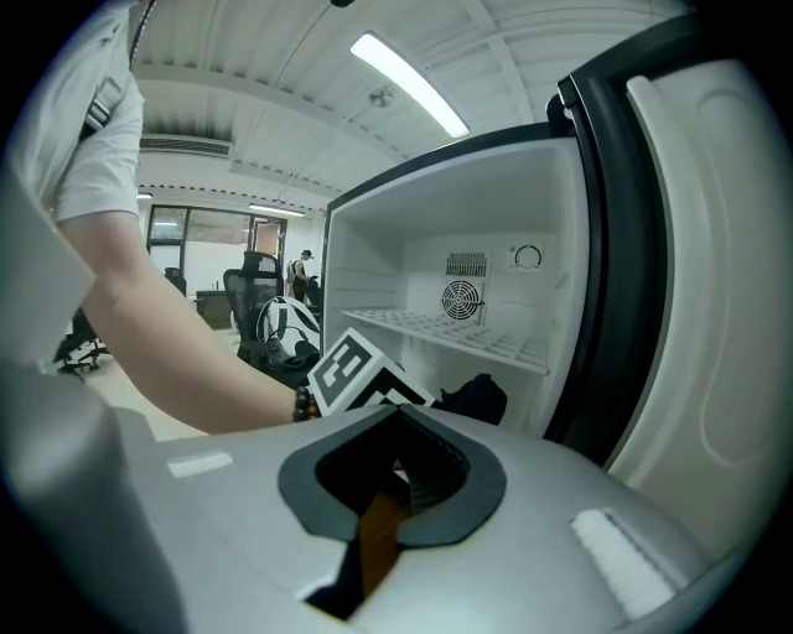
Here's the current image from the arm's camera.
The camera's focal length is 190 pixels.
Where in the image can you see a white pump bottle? No white pump bottle in view, so I can't say.
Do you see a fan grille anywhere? yes
